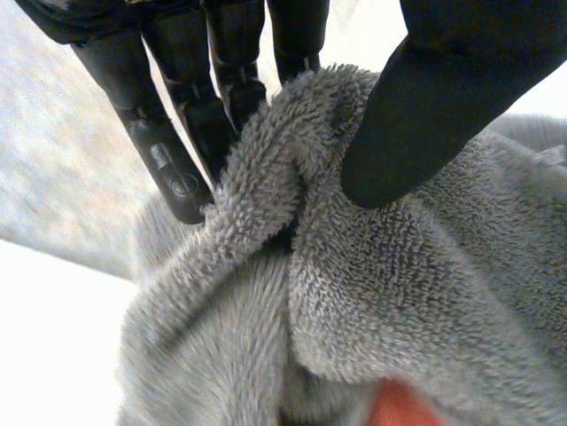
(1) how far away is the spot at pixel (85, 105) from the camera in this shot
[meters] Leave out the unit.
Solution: 0.466
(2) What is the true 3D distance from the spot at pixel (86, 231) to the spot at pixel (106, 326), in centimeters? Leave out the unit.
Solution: 15.7
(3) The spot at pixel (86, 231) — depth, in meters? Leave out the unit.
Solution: 0.491
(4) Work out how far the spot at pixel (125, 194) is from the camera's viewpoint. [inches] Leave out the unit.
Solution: 19.7
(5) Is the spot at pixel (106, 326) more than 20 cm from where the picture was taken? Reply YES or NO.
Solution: YES.
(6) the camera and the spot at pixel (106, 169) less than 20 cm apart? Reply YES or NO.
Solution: NO.
